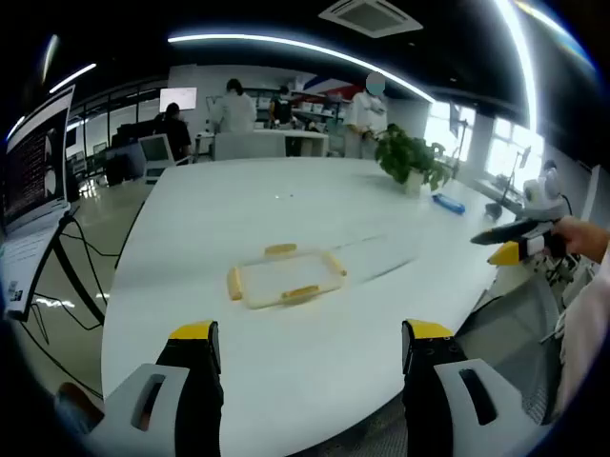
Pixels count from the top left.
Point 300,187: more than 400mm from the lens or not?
yes

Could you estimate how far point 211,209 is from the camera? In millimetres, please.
528

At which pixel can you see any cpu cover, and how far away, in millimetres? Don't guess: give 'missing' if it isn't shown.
missing

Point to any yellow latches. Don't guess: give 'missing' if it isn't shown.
234,283

